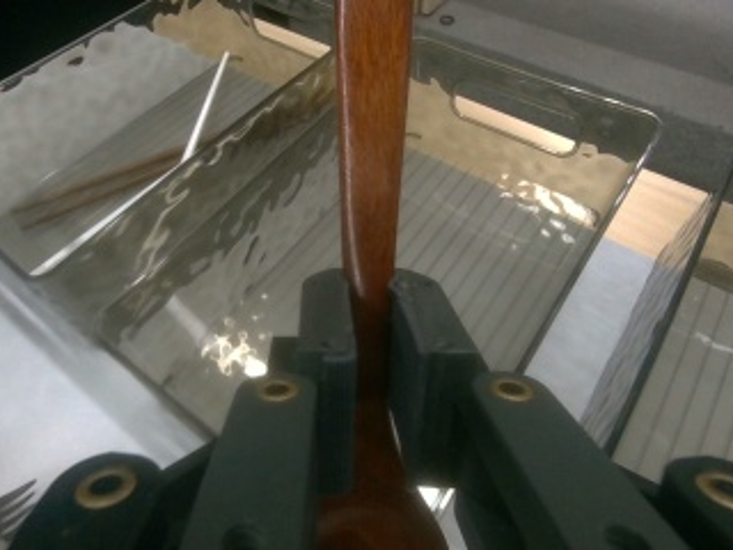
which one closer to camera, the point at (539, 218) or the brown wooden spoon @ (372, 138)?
The brown wooden spoon @ (372, 138).
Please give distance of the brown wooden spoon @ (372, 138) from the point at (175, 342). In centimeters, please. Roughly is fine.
About 21 centimetres.
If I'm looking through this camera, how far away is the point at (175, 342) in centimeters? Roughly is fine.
About 25 centimetres.
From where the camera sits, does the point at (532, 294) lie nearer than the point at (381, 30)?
No.
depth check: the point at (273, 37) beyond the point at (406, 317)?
Yes.
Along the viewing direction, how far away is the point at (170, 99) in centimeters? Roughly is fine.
About 40 centimetres.
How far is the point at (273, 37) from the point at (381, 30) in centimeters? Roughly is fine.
About 36 centimetres.
